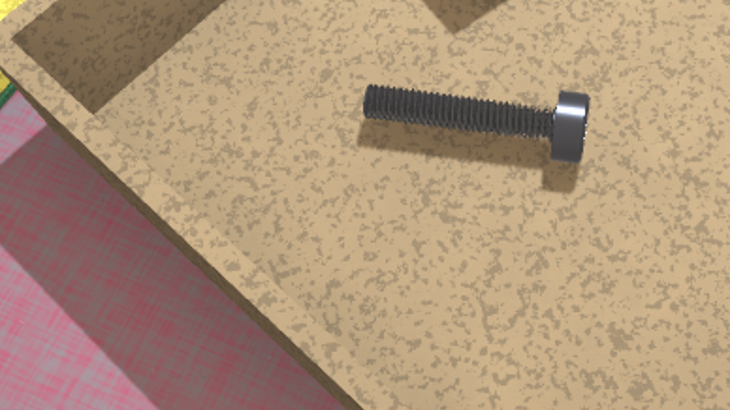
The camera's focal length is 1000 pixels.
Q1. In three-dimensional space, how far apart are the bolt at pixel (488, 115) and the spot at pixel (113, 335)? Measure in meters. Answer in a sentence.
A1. The actual distance between the bolt at pixel (488, 115) and the spot at pixel (113, 335) is close to 0.185 m.

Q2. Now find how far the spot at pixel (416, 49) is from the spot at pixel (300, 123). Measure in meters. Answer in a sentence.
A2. The real-world distance between the spot at pixel (300, 123) and the spot at pixel (416, 49) is approximately 0.065 m.

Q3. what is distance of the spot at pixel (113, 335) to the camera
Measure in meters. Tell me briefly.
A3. The depth of the spot at pixel (113, 335) is 0.434 m.

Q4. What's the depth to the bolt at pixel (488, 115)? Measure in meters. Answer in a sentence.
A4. Measured from the camera, the bolt at pixel (488, 115) is 0.427 m away.

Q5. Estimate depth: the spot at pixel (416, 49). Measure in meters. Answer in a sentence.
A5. The distance between the camera and the spot at pixel (416, 49) comes out to 0.468 m.

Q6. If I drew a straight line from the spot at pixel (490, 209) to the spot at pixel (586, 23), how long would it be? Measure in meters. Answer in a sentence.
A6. The distance from the spot at pixel (490, 209) to the spot at pixel (586, 23) is 0.105 m.

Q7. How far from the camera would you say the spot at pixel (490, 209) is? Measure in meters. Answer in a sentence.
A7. Measured from the camera, the spot at pixel (490, 209) is 0.430 m away.

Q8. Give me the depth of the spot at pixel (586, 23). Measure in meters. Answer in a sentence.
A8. The spot at pixel (586, 23) appears at a camera distance of 0.462 m.

